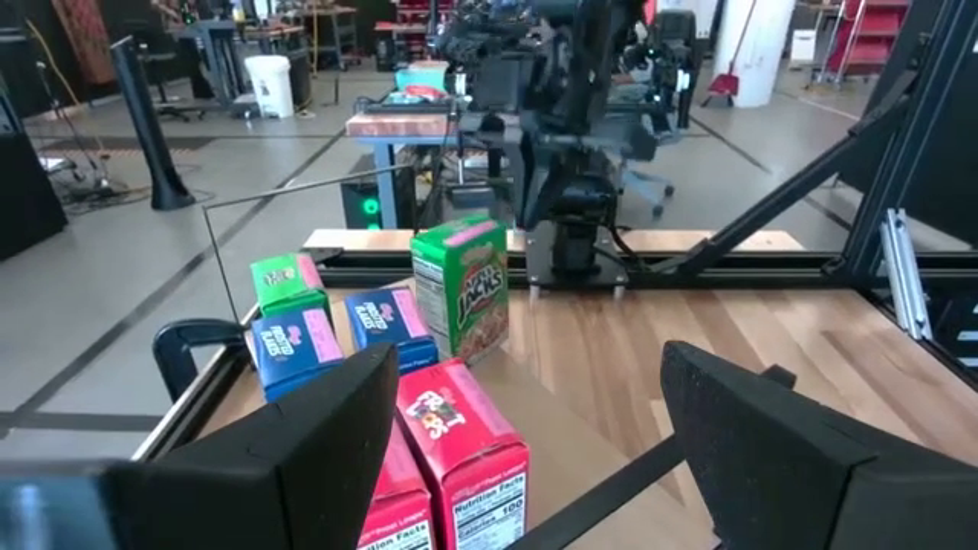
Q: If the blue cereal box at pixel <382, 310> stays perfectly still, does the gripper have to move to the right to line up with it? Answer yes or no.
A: No.
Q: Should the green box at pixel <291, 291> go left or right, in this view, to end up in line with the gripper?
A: Right.
